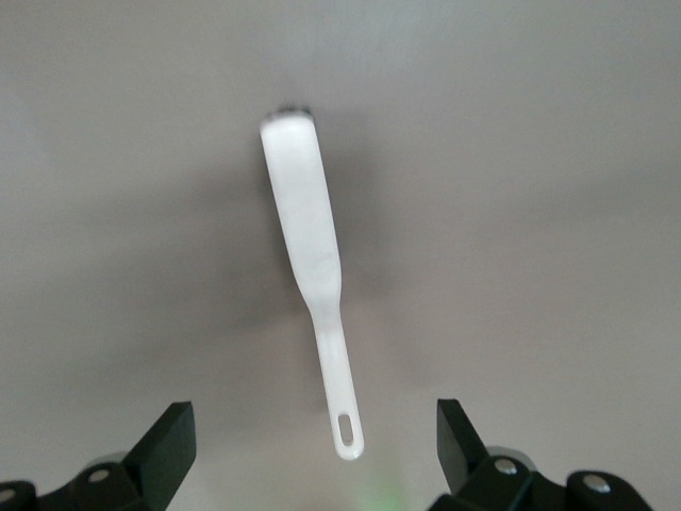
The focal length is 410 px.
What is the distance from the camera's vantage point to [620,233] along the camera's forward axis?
37.6 cm

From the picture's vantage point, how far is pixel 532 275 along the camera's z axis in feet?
1.27

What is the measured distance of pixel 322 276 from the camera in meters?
0.33

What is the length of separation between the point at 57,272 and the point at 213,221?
0.15 m

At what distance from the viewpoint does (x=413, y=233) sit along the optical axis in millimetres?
368

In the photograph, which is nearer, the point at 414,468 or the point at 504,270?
the point at 504,270

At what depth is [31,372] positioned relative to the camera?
1.316 feet

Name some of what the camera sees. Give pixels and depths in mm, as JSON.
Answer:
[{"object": "brush", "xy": [309, 266], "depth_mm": 327}]

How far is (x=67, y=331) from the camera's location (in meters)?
0.39

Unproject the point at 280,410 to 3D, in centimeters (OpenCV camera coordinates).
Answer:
(-6.6, 16.1, 43.2)

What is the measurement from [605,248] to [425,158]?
0.20 metres

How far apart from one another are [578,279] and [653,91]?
0.17m

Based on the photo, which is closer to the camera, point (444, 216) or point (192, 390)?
point (444, 216)

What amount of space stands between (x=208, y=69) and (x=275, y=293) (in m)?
0.19

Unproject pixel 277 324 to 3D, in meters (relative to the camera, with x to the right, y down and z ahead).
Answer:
(-0.063, 0.064, 0.395)

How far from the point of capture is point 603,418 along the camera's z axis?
0.46m

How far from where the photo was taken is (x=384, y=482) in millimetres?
475

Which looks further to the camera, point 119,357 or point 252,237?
point 119,357
